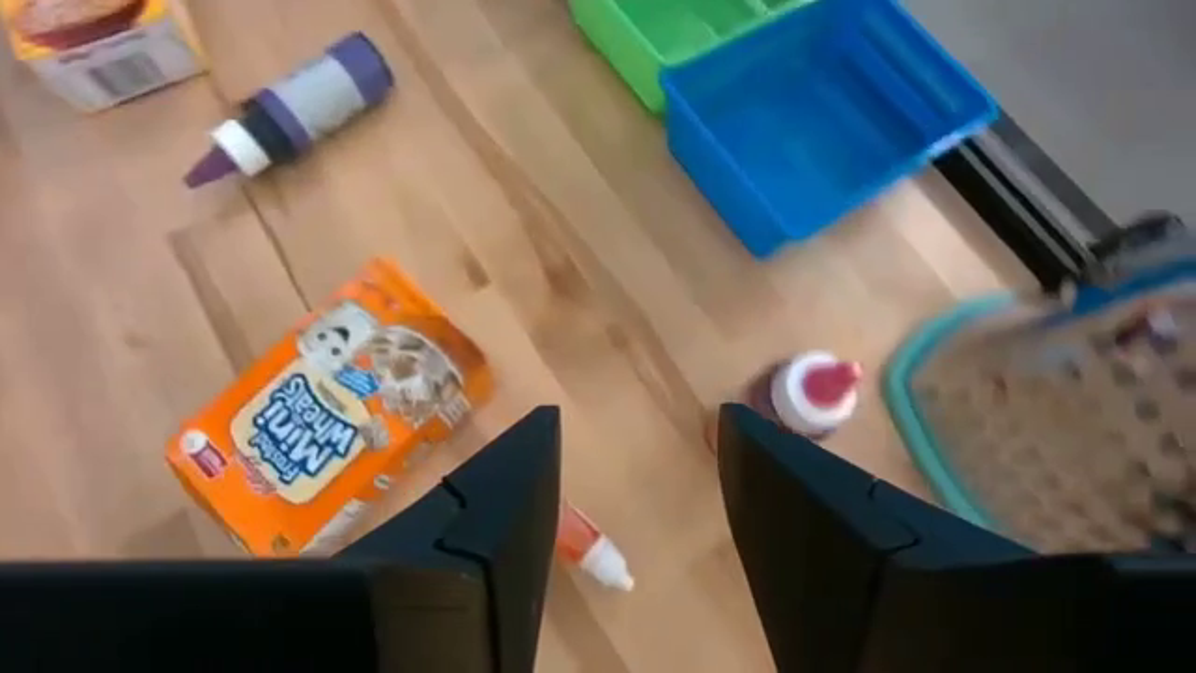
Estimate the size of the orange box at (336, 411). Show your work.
Physical span: about 12.1 cm
Opposite edges: (222, 524), (439, 310)
Apparent span = sqrt((439 - 222)^2 + (524 - 310)^2) = 305 px
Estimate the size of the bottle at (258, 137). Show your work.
Physical span: about 12.1 cm
Opposite edges: (187, 184), (382, 56)
Apparent span = sqrt((382 - 187)^2 + (184 - 56)^2) = 233 px
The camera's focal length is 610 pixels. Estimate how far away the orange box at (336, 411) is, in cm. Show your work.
Depth = focal length * physical span / apparent span = 610 * 12.1 / 305 = 24.2 cm
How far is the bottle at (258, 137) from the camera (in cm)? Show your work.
Depth = focal length * physical span / apparent span = 610 * 12.1 / 233 = 31.7 cm
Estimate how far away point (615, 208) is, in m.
0.344
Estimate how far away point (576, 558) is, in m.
0.267
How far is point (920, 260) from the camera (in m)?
0.350
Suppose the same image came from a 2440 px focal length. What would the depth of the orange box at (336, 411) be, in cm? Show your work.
Depth = focal length * physical span / apparent span = 2440 * 12.1 / 305 = 96.8 cm
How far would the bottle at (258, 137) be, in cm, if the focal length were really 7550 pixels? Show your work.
Depth = focal length * physical span / apparent span = 7550 * 12.1 / 233 = 392.1 cm
